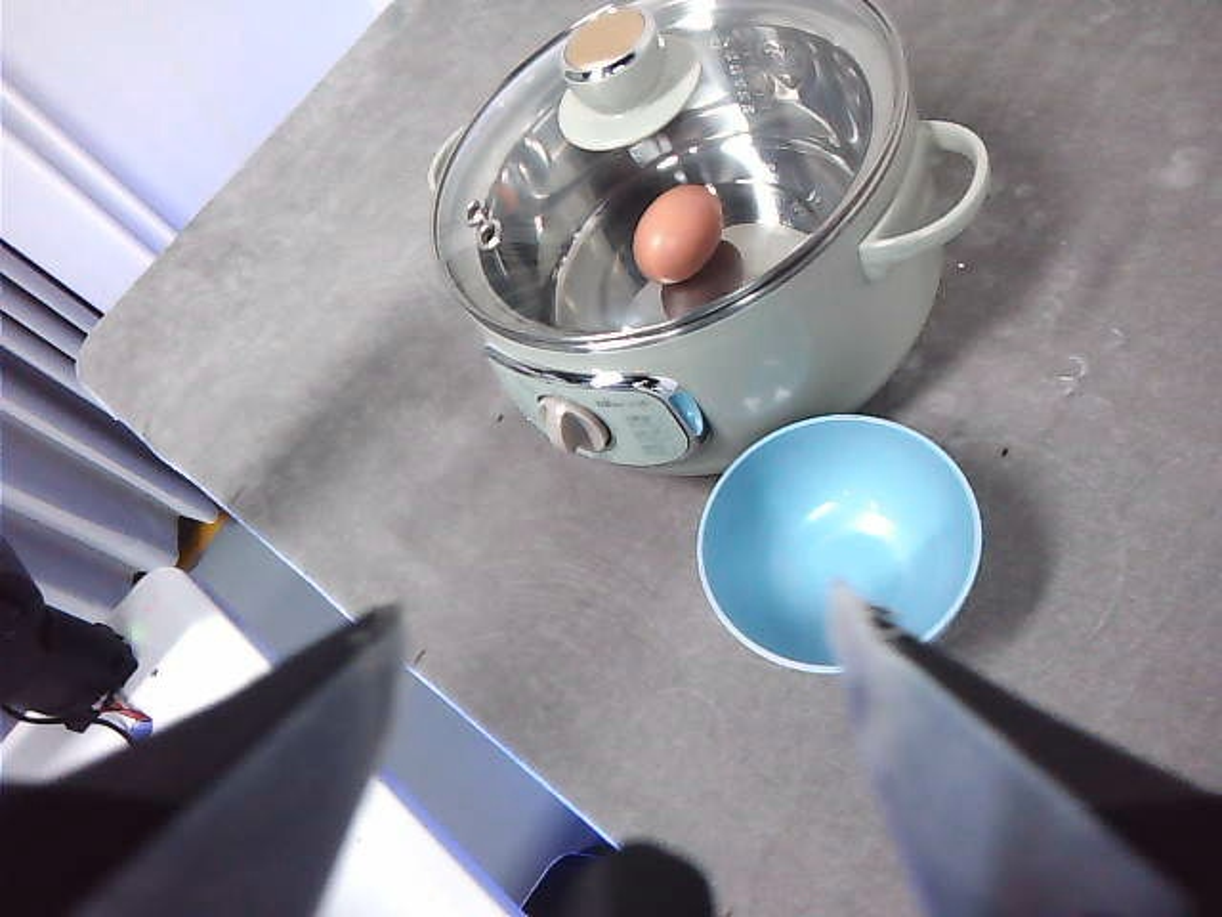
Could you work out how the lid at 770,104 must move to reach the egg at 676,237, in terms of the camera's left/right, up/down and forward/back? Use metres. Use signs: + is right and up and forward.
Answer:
[-0.050, -0.072, -0.006]
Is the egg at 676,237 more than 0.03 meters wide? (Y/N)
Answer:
Y
